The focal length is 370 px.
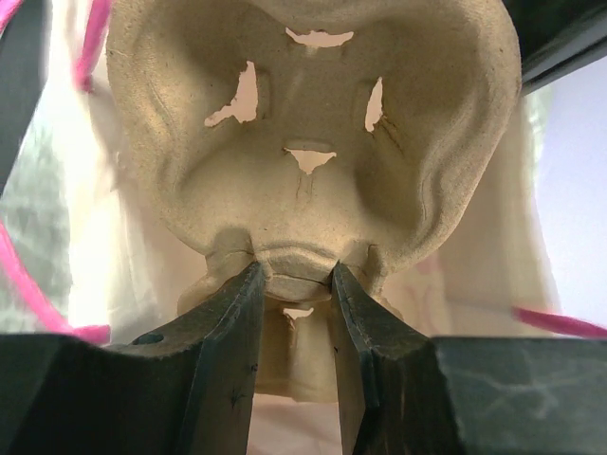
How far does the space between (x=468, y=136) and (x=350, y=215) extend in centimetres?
5.3

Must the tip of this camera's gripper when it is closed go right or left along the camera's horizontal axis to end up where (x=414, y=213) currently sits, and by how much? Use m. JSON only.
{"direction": "right", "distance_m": 0.041}

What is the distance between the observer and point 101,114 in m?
0.318

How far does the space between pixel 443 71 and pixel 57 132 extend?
318mm

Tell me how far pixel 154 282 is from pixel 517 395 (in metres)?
0.355

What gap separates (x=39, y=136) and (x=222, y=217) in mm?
253

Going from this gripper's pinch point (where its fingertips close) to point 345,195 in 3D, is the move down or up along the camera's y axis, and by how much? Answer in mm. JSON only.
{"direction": "up", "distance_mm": 30}

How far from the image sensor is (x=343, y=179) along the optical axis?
0.146 meters

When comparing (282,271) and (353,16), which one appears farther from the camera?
(282,271)

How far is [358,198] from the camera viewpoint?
0.144m

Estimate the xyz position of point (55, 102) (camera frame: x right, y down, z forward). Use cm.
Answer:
(-20.9, -10.0, 30.2)

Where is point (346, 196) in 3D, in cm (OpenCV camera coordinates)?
(1.4, -1.1, 14.5)

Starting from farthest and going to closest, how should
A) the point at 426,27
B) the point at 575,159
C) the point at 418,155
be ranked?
the point at 575,159 > the point at 418,155 > the point at 426,27

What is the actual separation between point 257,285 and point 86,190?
26.2cm

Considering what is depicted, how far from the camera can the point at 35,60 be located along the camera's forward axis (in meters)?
0.295

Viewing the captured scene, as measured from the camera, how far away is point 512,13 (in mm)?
107

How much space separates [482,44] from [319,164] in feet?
0.235

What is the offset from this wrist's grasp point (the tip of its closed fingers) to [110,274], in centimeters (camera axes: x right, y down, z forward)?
(-17.0, 2.4, 17.6)

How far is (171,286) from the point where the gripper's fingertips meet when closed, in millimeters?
241

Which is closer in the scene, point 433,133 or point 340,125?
point 433,133

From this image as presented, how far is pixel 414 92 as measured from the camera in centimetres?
11.7

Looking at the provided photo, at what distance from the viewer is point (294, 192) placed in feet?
0.472

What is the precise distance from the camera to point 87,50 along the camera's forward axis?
1.018ft

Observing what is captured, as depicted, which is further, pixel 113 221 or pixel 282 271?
pixel 113 221

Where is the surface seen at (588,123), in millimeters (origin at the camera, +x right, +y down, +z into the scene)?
(473, -173, 627)

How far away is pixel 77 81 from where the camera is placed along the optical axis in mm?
309

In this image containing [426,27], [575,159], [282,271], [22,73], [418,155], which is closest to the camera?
[426,27]
